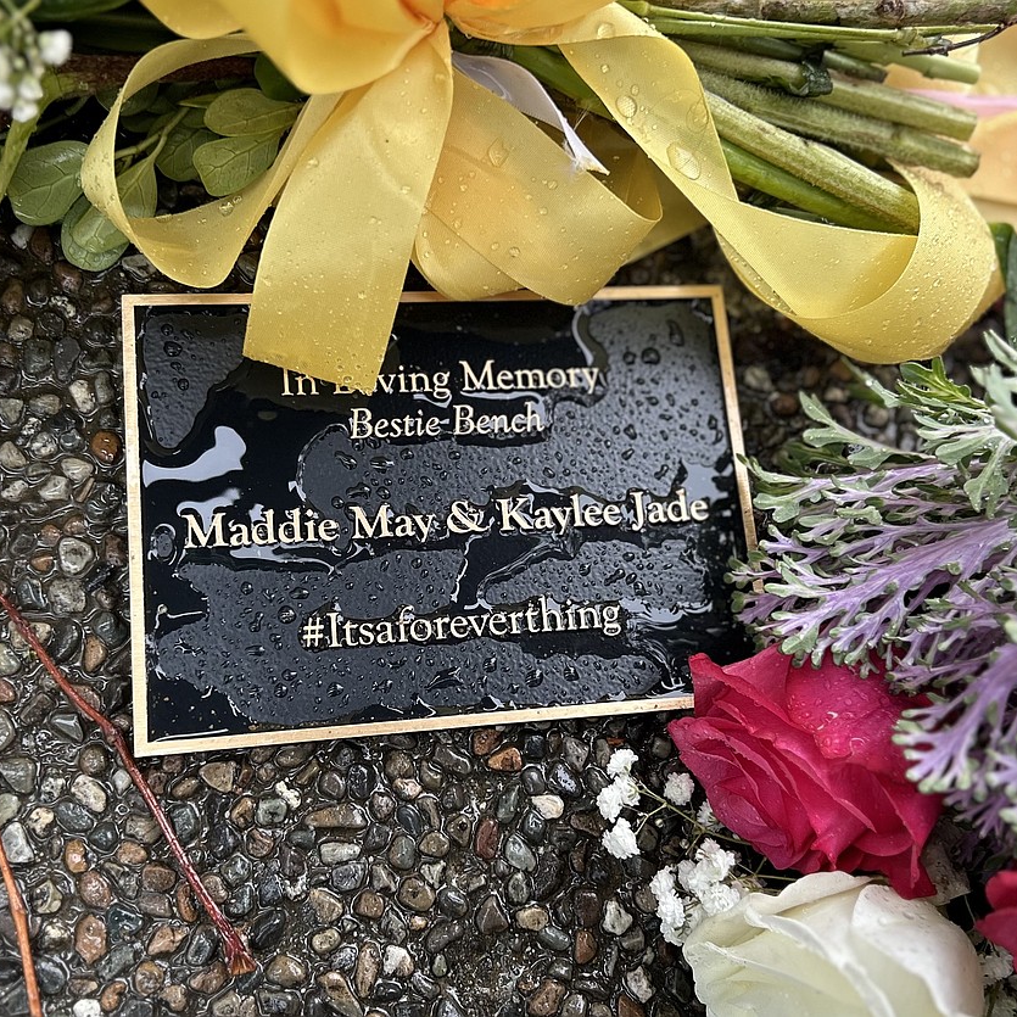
- What's the camera depth reading for the memorial plaque at (428, 519)?
- 377 mm
- What's the camera depth reading for the white rose at (832, 955)?
- 321 mm
- What's the camera depth reading for the spot at (603, 440)?
- 394 mm
- What's the camera depth reading for the brown twig at (110, 736)?
- 356 mm
